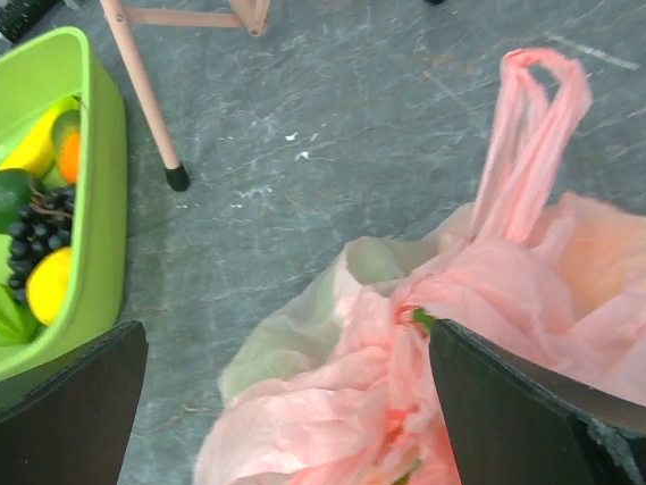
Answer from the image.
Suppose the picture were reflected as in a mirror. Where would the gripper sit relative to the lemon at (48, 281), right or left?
Left

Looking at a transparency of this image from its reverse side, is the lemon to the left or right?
Right

